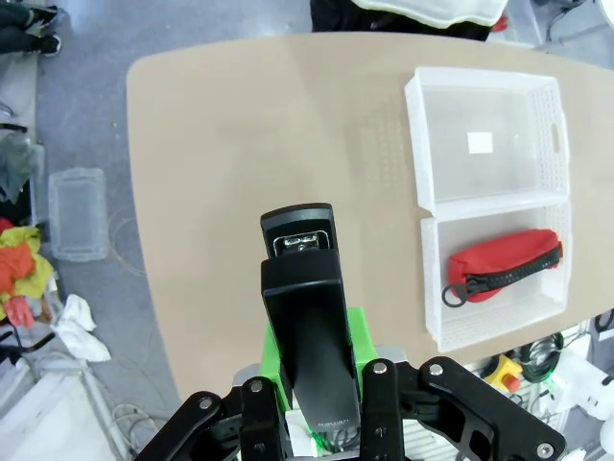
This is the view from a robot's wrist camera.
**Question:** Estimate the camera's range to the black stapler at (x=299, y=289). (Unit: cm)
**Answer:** Approximately 10.9 centimeters

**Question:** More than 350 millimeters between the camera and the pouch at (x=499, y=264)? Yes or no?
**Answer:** Yes

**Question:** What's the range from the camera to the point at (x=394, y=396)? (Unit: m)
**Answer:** Approximately 0.091 meters

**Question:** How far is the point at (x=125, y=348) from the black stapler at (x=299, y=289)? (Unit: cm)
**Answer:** Approximately 145.2 centimeters

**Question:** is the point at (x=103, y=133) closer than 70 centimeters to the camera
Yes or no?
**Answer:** No

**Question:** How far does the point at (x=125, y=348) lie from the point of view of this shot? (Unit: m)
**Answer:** Approximately 1.282 meters

